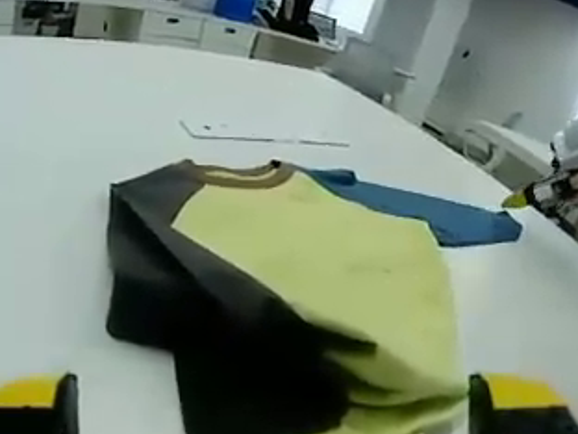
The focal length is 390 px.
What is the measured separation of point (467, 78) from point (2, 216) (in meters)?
5.40

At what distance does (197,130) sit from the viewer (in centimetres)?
51.0

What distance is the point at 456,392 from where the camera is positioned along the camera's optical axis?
21.1 cm

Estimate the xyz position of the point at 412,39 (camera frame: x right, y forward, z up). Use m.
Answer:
(1.395, 3.891, 1.965)

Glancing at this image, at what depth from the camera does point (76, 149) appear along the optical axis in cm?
37.3

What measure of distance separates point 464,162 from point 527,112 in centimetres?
427.5

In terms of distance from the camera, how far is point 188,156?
0.43m

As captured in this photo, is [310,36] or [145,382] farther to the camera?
[310,36]

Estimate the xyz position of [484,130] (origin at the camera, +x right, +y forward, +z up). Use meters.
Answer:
(1.253, 2.230, 0.545)

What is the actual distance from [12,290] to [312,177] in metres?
0.36

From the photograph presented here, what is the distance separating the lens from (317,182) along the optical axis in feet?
1.52

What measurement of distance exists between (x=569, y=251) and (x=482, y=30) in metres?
4.92

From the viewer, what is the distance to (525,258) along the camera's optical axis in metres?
0.51

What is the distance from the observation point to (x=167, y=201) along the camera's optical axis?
333mm

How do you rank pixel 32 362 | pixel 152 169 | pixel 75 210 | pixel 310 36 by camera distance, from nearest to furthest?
1. pixel 32 362
2. pixel 75 210
3. pixel 152 169
4. pixel 310 36

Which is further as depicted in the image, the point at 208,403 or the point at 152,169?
the point at 152,169

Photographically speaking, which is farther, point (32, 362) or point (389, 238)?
point (389, 238)

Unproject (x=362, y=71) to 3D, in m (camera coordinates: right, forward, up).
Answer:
(0.586, 2.896, 1.144)

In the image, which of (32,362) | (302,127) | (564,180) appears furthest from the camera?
(302,127)

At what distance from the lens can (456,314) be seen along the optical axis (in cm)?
34.3

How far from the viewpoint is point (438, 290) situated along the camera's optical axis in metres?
0.34

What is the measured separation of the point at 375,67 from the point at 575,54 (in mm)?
3017

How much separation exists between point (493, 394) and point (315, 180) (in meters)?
0.39
